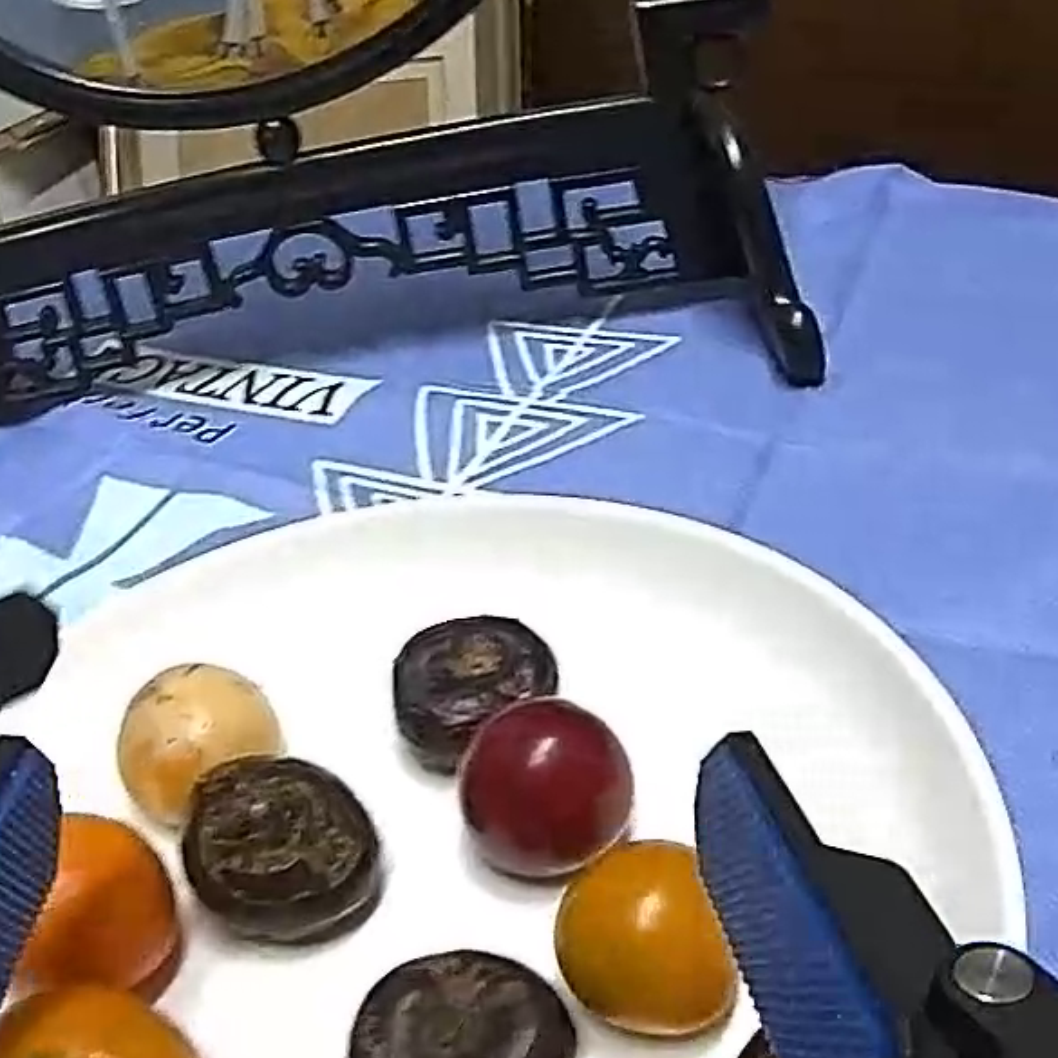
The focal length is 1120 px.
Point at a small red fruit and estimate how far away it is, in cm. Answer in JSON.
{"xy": [550, 787], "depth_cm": 21.7}
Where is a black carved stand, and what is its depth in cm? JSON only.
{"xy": [641, 192], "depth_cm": 44.0}
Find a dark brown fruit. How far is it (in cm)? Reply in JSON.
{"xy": [460, 1033], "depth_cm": 17.9}
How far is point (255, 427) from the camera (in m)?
0.443
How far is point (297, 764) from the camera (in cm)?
23.7
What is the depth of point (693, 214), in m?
0.444
